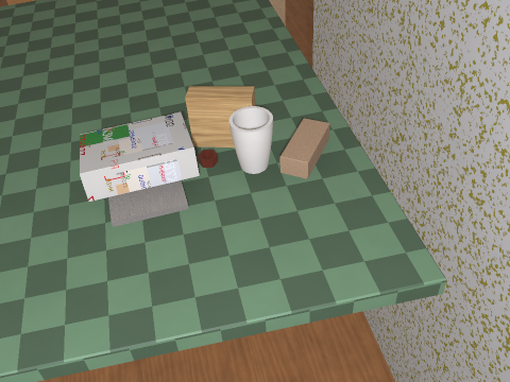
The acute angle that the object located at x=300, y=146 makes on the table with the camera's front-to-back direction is 26°.
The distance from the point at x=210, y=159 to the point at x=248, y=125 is 0.073m.
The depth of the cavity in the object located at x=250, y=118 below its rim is 0.077m.
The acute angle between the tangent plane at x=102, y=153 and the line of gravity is 82°.
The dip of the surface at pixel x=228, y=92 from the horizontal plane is 2°.
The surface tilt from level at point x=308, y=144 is 0°.
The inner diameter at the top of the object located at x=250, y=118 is 0.050m.
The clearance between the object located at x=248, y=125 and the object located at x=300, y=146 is 0.017m.
